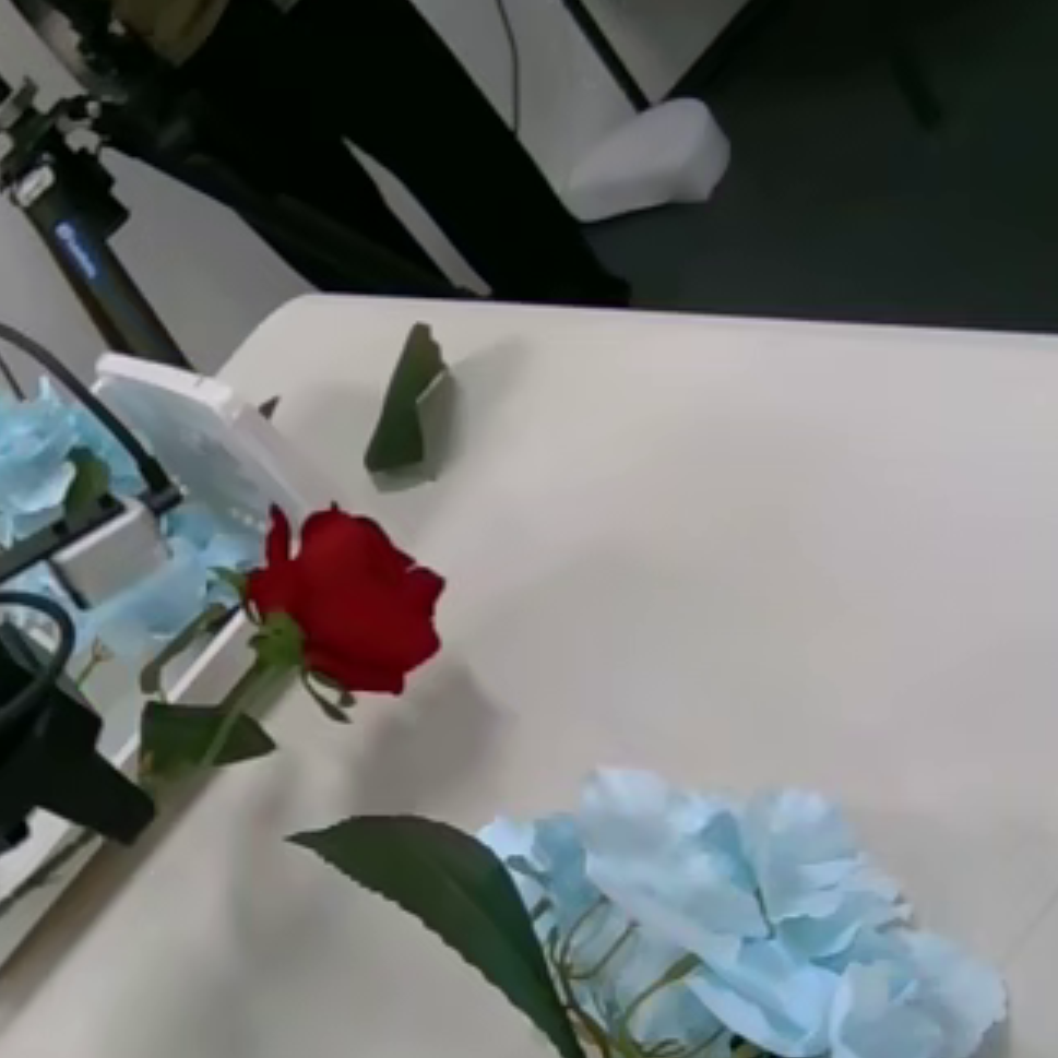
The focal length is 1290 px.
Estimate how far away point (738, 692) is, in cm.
45.8
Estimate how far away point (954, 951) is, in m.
0.345
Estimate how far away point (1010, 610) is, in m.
0.400
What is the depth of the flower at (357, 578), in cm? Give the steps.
True span ≈ 5.5 cm
Edge pixels: (301, 645), (388, 542)
Apparent span = sqrt((388 - 301)^2 + (645 - 542)^2) = 135 px
Depth = focal length * true span / apparent span = 1290 * 5.5 / 135 = 52.6 cm
